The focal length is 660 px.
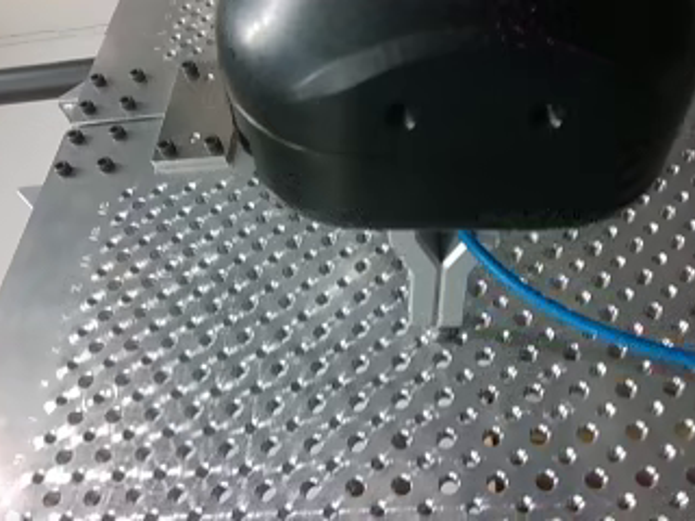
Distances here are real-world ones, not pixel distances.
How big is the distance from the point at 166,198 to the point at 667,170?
0.292 metres

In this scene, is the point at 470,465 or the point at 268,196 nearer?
the point at 470,465

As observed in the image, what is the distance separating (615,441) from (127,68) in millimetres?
421

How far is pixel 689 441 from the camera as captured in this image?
267mm

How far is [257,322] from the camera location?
1.132ft

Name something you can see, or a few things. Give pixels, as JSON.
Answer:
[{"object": "blue cable", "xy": [617, 335]}]

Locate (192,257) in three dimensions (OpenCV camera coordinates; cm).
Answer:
(-8.8, -0.2, 38.1)

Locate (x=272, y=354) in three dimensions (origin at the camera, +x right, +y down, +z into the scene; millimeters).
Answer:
(-37, 47, 331)

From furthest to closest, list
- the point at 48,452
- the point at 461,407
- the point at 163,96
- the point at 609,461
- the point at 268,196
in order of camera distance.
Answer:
the point at 163,96
the point at 268,196
the point at 48,452
the point at 461,407
the point at 609,461

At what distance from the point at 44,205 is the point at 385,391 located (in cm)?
25.9

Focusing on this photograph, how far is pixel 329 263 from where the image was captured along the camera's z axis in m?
0.360

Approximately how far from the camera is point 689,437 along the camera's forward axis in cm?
26.8

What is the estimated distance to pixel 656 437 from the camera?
0.270 metres

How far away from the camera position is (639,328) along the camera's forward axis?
0.301m

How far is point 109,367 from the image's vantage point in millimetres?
345

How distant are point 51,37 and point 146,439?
181.3 centimetres

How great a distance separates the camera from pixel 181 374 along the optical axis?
0.334 meters

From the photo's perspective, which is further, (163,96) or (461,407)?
(163,96)
